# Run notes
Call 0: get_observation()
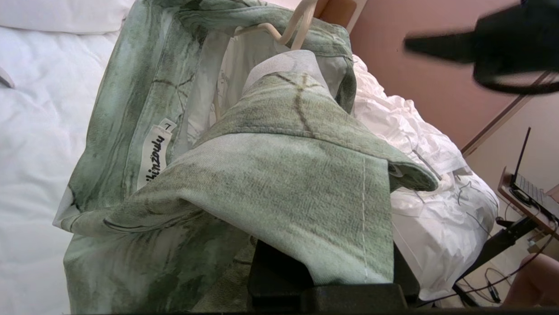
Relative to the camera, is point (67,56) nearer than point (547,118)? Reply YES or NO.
YES.
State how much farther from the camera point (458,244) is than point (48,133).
470 mm.
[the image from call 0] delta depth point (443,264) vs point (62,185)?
517 mm.
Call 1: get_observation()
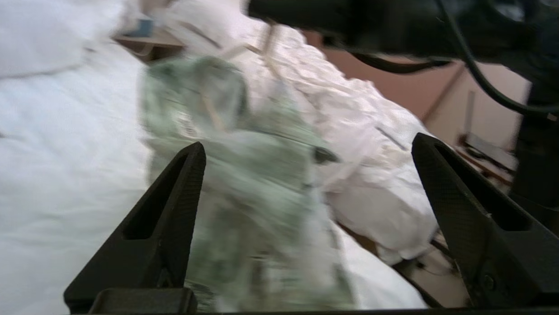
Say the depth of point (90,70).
870 mm.
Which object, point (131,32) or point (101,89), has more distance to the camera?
Point (131,32).
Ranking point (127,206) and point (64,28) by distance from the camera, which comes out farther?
Point (64,28).
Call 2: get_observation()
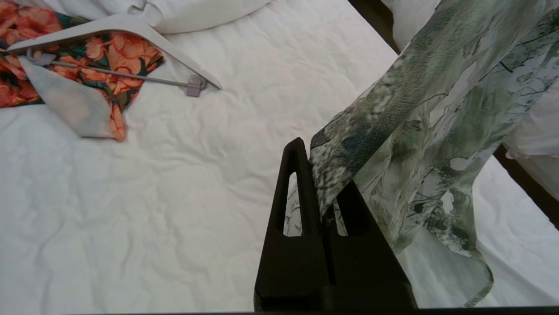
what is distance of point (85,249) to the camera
457 mm.
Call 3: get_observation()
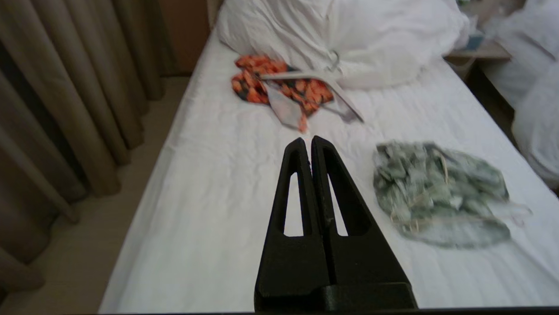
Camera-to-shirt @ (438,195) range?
755 mm.
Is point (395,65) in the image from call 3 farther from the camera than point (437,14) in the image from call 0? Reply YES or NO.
NO.
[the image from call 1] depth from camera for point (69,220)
472 mm.
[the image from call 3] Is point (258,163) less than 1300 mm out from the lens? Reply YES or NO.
YES.
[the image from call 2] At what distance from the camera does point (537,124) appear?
807 mm.
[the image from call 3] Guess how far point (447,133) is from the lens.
1000 mm.
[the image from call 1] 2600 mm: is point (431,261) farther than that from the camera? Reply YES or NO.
NO.
